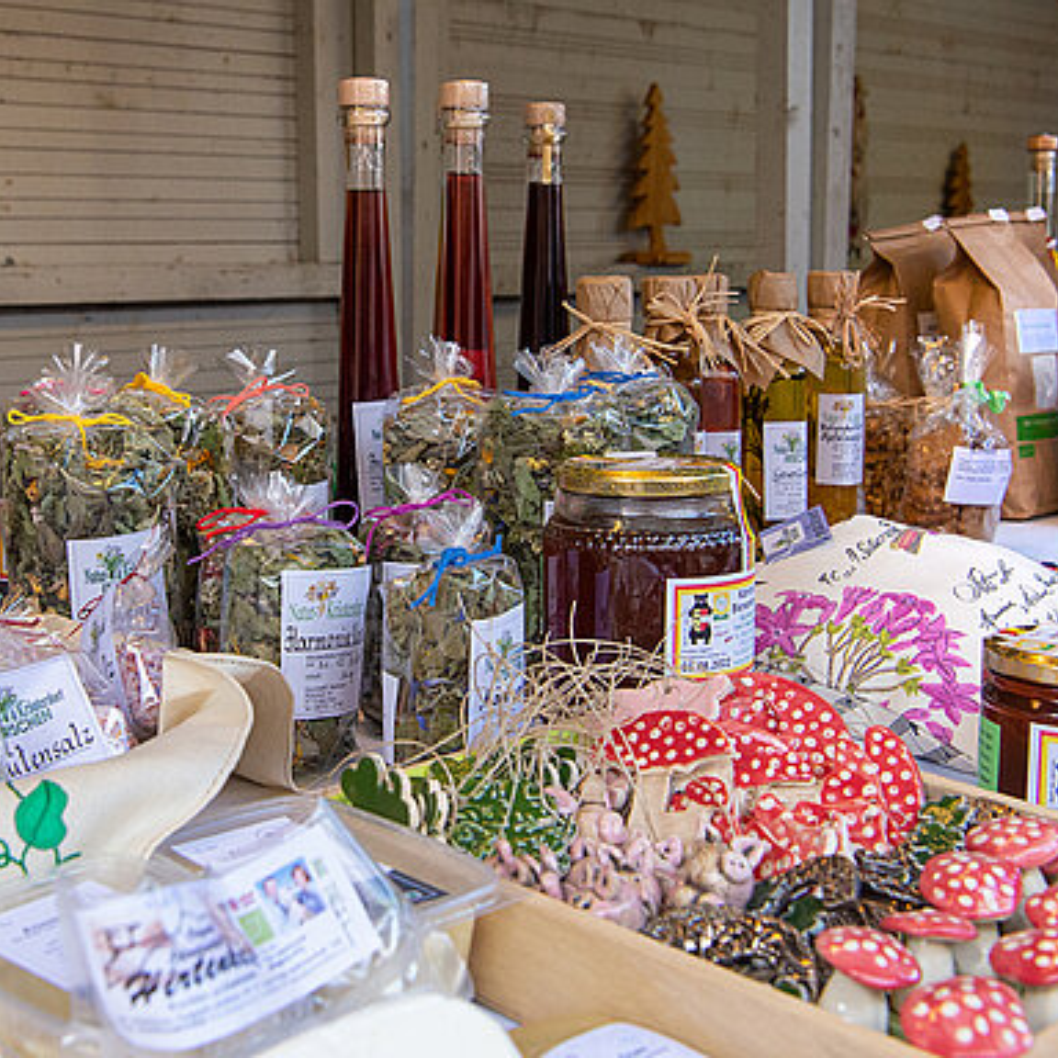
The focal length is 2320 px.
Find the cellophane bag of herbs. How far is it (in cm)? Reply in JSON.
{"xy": [298, 610], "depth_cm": 140.6}
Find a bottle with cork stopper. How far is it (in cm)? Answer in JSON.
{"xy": [467, 230], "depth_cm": 166.2}
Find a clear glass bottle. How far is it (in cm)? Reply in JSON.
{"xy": [365, 293], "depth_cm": 159.6}
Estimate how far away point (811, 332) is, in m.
1.89
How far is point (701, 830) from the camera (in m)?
1.24
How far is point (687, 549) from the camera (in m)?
1.40
